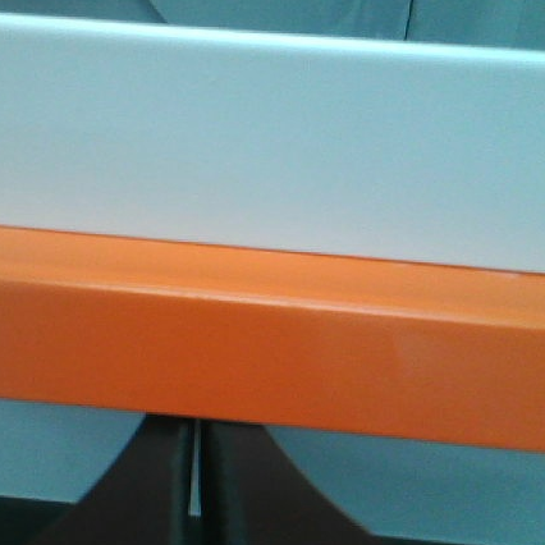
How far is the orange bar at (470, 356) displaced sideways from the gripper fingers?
It comes to 39 mm right.
